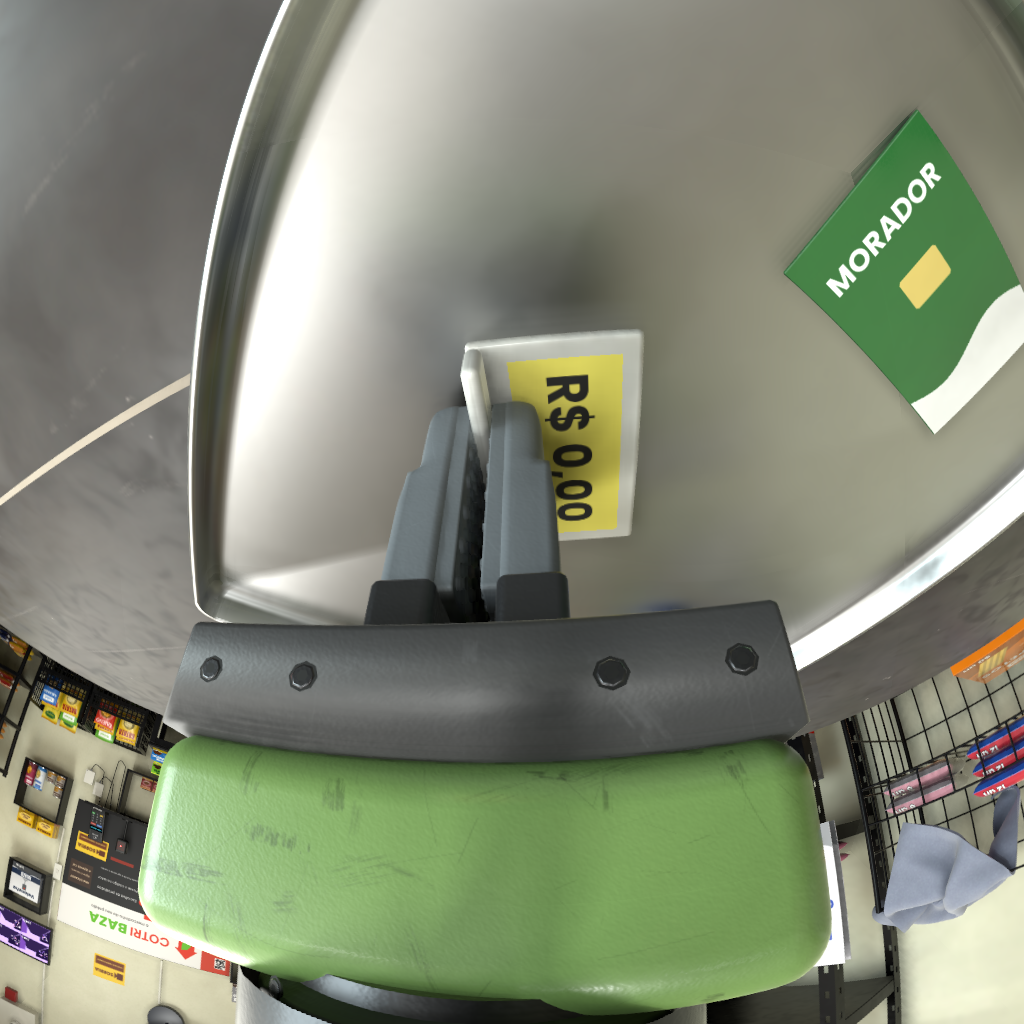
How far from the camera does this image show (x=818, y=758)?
2.669 feet

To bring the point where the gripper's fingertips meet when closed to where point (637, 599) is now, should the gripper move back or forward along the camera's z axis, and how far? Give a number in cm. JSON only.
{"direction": "forward", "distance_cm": 5.7}

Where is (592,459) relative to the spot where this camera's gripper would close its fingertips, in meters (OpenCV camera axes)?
(0.026, -0.001, -0.001)

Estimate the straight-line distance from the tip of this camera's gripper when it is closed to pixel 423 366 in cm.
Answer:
3.2

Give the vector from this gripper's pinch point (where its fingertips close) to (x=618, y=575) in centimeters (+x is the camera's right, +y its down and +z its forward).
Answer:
(4.3, 3.6, 4.5)

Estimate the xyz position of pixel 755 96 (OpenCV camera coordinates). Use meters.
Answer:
(0.046, -0.079, 0.064)

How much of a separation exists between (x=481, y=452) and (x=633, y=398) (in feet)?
0.126

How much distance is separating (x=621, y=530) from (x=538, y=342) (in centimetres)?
6.8

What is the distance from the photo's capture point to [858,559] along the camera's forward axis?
0.170 metres

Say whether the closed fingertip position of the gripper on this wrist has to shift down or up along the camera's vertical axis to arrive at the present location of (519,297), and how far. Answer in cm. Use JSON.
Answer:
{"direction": "up", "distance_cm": 3.3}

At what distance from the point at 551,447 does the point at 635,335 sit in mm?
37

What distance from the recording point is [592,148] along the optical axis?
0.076 m

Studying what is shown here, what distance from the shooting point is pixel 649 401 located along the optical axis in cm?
12.0

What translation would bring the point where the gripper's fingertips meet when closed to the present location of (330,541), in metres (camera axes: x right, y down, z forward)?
(-0.057, 0.023, 0.032)

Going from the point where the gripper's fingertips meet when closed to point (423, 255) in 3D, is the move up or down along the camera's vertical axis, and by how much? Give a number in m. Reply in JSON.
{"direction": "up", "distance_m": 0.040}

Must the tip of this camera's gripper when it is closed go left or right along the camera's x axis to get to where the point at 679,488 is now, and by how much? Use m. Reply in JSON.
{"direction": "right", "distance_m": 0.054}

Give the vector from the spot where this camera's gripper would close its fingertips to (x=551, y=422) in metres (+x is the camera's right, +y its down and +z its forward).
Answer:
(0.014, -0.009, -0.010)

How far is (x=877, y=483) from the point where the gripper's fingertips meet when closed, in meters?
0.129

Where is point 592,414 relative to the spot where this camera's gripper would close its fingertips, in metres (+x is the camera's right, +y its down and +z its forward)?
(0.024, -0.010, -0.012)

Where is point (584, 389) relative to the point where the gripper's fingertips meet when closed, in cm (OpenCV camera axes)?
(2.1, -1.5, -1.7)
